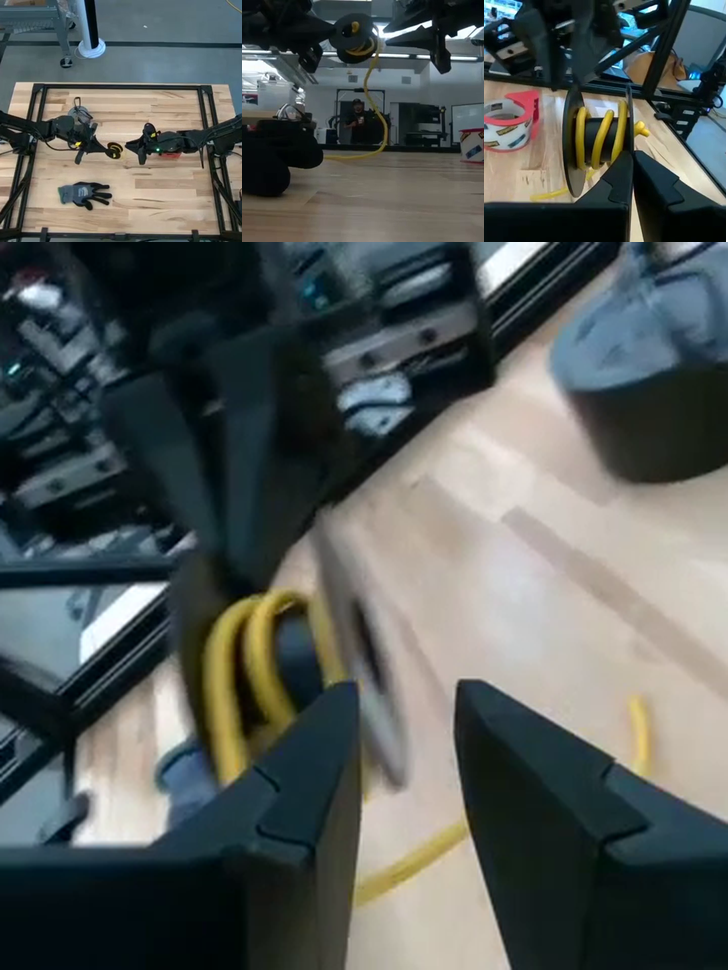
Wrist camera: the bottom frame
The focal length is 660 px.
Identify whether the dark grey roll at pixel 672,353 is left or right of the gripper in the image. Right.
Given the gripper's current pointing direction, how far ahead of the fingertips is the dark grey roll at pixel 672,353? 23.3 centimeters.
